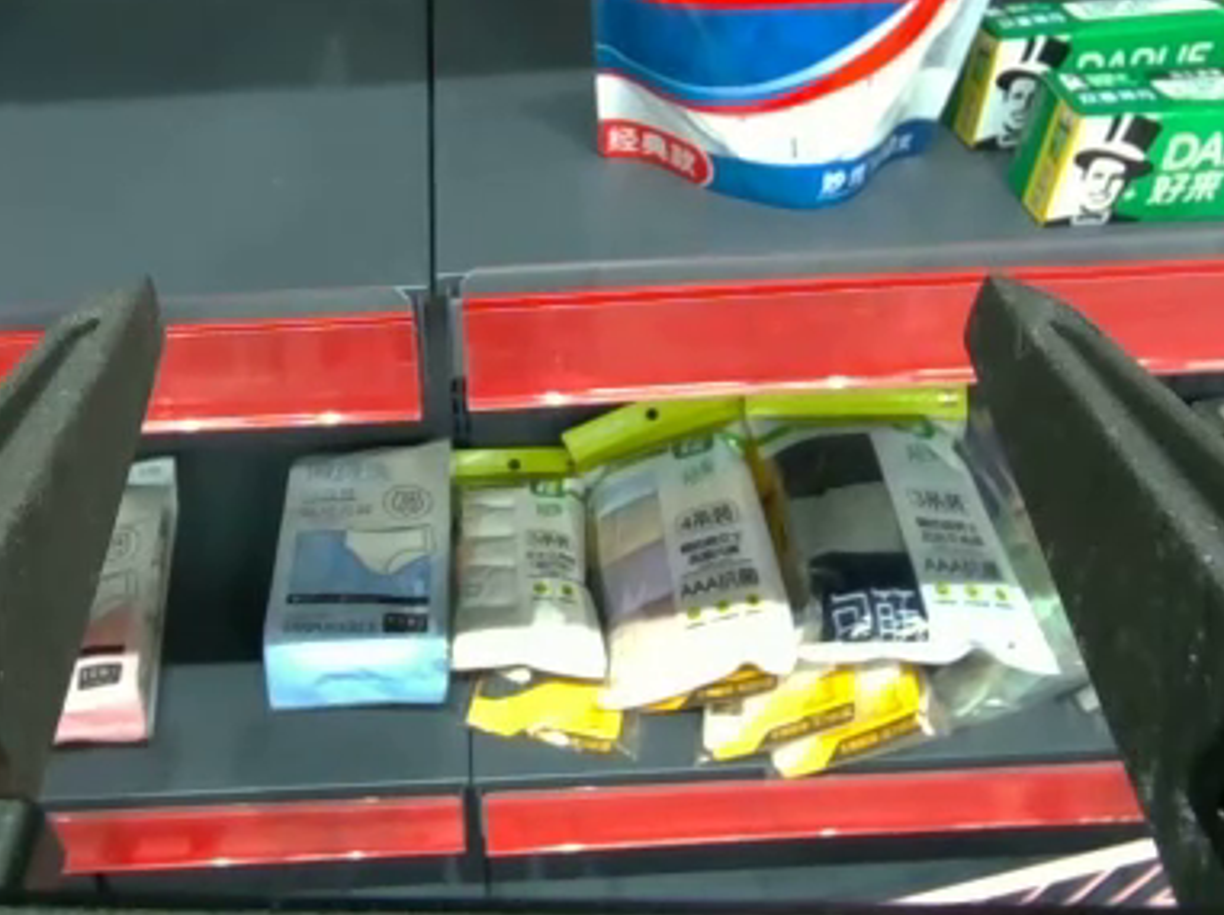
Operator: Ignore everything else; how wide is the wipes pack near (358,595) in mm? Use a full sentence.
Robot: The real width of the wipes pack near (358,595) is roughly 115 mm.
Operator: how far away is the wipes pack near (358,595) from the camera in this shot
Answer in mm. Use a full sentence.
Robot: Seen from the camera, the wipes pack near (358,595) lies at a depth of 715 mm.
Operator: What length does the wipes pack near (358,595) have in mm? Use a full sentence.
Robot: Along its longest axis, the wipes pack near (358,595) measures 179 mm.
